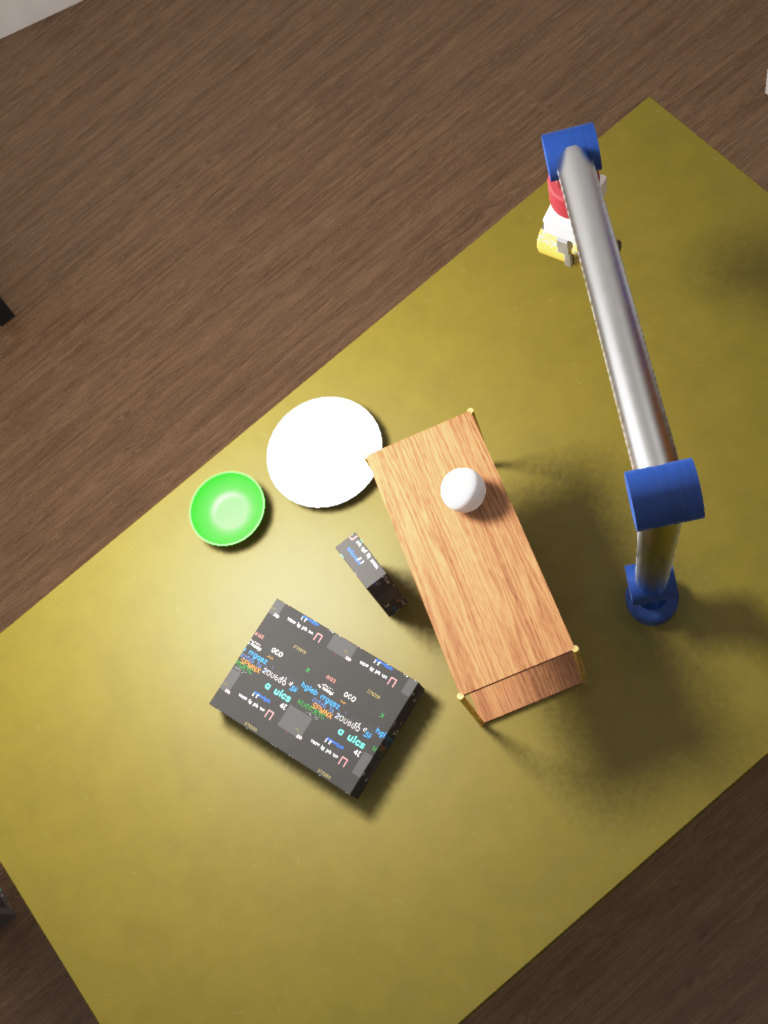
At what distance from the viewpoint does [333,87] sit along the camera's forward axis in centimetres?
357.8

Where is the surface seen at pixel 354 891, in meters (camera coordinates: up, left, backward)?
(-0.595, 0.046, -1.952)

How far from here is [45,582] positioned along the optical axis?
3.238 m

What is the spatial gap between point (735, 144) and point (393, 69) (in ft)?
3.249

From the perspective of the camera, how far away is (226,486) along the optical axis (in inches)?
87.61

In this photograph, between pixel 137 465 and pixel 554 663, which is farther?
pixel 137 465

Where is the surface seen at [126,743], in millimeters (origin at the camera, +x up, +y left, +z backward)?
(-393, 437, -2114)

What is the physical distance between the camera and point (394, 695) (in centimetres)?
198.5

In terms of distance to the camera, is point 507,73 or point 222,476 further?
point 507,73

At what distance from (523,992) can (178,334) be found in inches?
74.56

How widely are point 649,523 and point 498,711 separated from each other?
794mm

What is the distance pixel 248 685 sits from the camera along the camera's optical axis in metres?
2.042

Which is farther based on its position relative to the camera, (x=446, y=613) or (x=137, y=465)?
(x=137, y=465)

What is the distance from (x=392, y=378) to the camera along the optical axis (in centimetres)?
224.0

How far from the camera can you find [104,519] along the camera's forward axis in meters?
3.263

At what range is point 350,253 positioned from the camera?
337.8 centimetres

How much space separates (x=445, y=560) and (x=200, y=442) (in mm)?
1556
